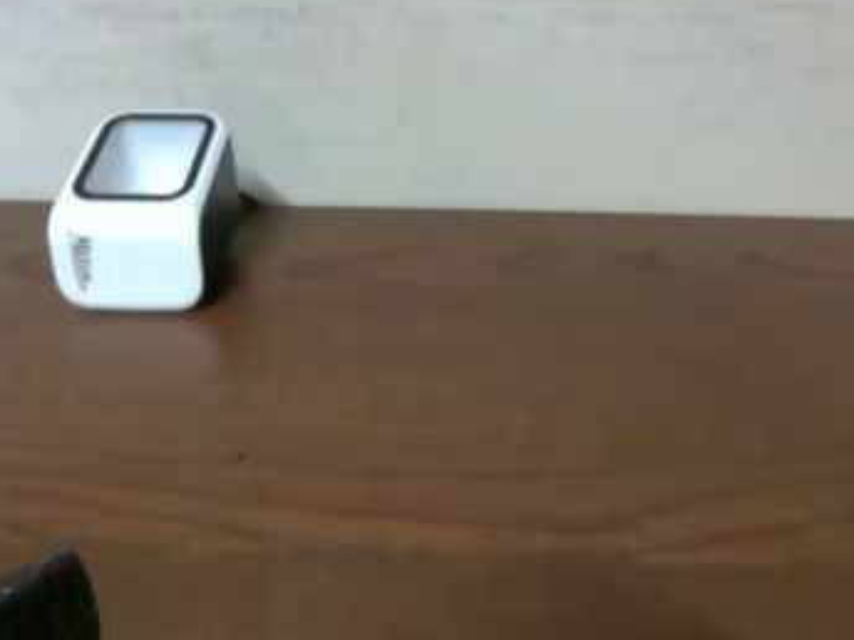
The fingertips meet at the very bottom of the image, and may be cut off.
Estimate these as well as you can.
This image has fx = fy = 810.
the scanner side relative to gripper (left/right):
left
the scanner ahead of fingertips along the approach axis:
36cm
